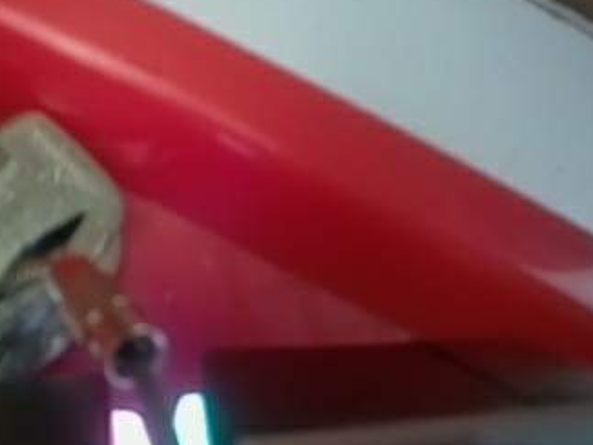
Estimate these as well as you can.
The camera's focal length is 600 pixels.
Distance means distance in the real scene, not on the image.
A straight line from pixel <269, 68> to pixel <291, 41> would be 30mm long.
A straight line from pixel <349, 190> to pixel <104, 154> would be 30mm long.
A straight line from pixel <256, 258> to pixel <296, 154> would be 20mm long.
In this image, the depth of pixel <349, 190> is roughly 69mm.
Relative to the camera, pixel <104, 154> sits at a depth of 72mm.
Checking pixel <296, 154> against pixel <291, 41>, the one with less depth is pixel <296, 154>.
Pixel <269, 68> sits 67mm from the camera.
